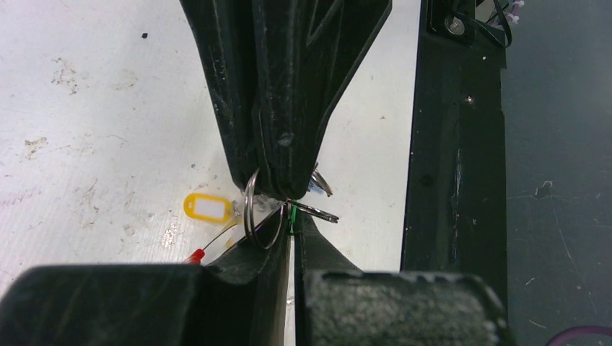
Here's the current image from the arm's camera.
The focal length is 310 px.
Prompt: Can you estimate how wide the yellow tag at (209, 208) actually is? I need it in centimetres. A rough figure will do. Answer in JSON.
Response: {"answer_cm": 2}

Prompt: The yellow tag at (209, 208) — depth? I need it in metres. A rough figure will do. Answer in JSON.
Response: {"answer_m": 0.28}

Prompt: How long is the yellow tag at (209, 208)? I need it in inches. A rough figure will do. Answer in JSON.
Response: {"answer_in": 2}

